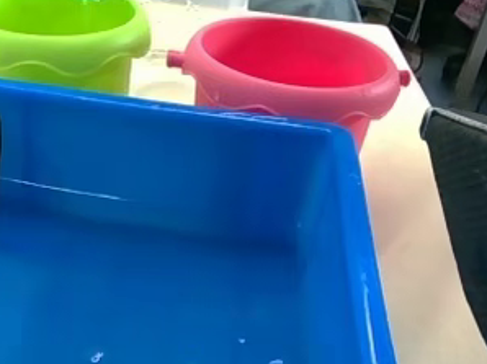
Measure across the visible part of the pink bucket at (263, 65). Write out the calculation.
Actual size ≈ 11.0 cm
Edge pixels: (188, 45), (395, 100)
Size in pixels = sqrt((395 - 188)^2 + (100 - 45)^2) = 214 px
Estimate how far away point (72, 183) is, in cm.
32.2
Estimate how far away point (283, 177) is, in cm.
30.2
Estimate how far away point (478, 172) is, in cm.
8.4
